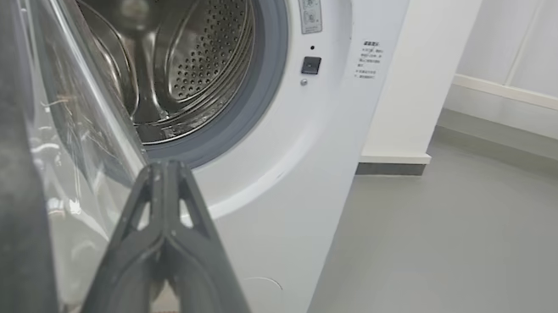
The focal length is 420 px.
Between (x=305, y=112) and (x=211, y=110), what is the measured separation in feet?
0.417

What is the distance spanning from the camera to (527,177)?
167.9 centimetres

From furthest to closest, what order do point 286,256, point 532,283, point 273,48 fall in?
point 532,283 → point 286,256 → point 273,48

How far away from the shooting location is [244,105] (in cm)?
55.4

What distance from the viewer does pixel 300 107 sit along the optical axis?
0.575m

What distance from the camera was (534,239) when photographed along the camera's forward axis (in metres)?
1.279

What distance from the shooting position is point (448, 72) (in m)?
1.358

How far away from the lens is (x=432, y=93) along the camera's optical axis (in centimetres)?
138.0

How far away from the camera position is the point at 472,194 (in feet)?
4.801

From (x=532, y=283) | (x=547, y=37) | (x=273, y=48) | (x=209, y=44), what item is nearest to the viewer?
(x=273, y=48)

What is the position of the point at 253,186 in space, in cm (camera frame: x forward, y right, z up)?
(60.2, -3.8, -4.3)

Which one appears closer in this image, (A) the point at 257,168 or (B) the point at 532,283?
(A) the point at 257,168

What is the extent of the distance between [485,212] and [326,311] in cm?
72.1

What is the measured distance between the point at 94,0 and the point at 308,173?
52.8 centimetres

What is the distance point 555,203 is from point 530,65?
2.057ft

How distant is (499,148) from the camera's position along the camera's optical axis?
179.5 cm

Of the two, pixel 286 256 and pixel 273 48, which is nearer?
pixel 273 48

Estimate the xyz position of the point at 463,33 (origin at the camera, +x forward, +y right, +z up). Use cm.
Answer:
(131.2, 50.2, 34.7)

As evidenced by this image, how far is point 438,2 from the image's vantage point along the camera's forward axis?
124.3cm

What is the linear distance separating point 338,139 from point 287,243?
18.0cm

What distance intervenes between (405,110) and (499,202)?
403mm

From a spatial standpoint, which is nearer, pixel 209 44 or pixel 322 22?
pixel 322 22

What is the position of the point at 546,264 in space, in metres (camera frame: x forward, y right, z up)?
(1.177, 0.632, -0.262)
